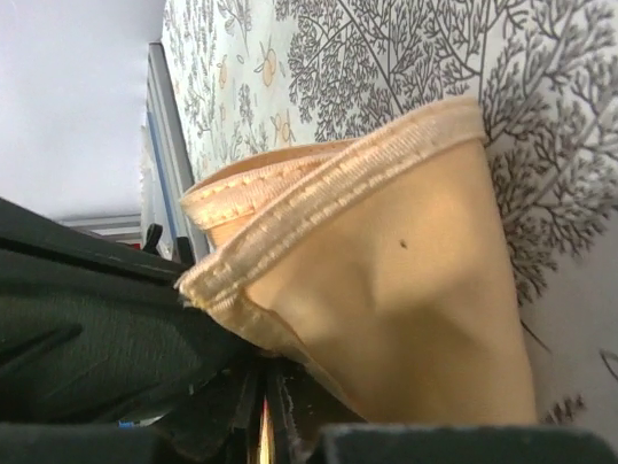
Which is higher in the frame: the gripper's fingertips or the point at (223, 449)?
The gripper's fingertips.
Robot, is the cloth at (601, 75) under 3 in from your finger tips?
No.
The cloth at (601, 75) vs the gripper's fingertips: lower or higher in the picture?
Higher.
